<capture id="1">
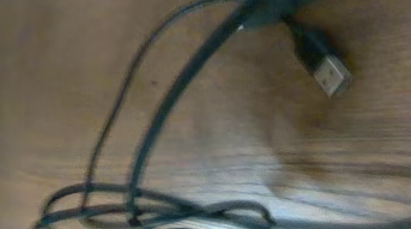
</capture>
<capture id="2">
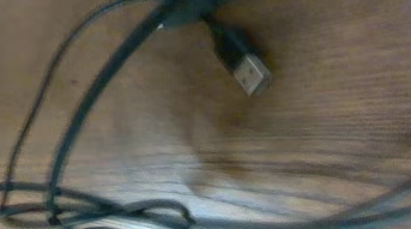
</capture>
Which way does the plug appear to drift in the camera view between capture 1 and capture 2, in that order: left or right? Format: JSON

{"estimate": "left"}

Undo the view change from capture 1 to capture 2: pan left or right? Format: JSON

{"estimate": "left"}

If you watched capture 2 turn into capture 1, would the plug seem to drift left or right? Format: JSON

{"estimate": "right"}

